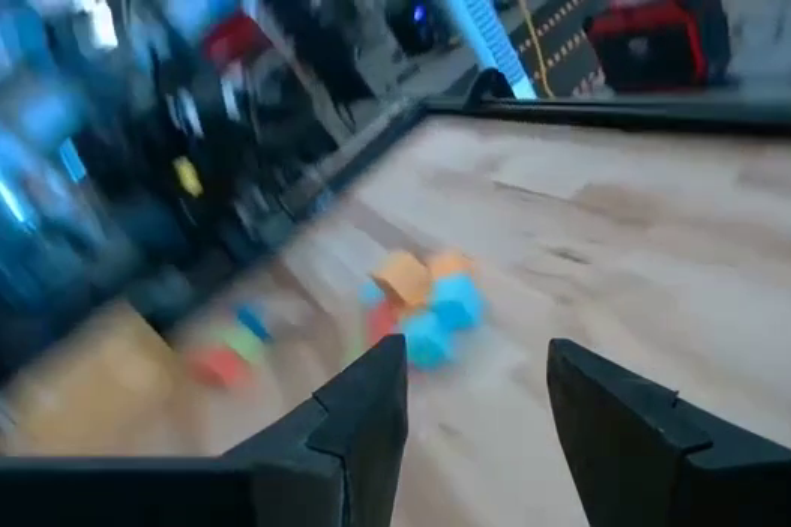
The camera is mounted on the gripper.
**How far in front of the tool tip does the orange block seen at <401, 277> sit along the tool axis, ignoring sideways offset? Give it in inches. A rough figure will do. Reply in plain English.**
Approx. 10 in.

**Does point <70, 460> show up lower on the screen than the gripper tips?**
Yes.

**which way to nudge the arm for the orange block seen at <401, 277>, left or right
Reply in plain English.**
Left, as far as I can tell.

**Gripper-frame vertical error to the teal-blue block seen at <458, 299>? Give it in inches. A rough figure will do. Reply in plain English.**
Shift 4 in down.

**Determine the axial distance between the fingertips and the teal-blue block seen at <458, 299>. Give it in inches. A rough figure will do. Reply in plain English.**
9 in ahead.

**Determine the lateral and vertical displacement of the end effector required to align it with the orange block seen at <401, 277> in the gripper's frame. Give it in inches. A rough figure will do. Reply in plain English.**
It's 1 in left and 3 in down in the gripper's frame.

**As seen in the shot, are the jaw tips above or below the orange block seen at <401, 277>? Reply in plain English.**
In the shot, the jaw tips are below the orange block seen at <401, 277>.

